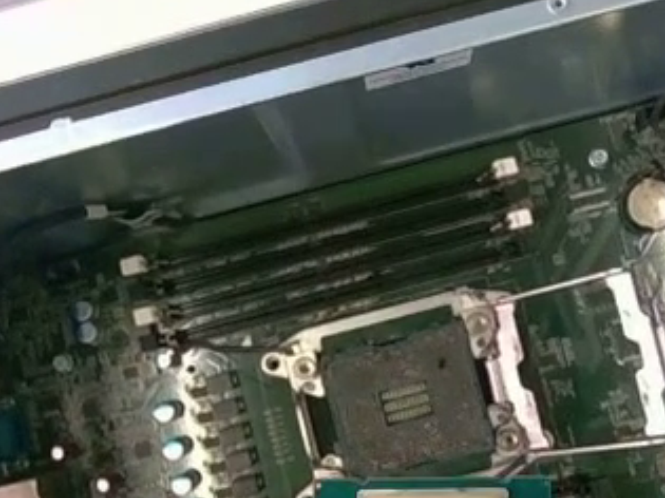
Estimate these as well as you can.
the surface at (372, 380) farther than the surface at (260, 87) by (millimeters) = 134
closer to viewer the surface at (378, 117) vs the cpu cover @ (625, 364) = surface at (378, 117)
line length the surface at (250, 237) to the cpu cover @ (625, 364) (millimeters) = 157
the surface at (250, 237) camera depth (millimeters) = 337
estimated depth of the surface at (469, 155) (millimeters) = 333
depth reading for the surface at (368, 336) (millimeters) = 329
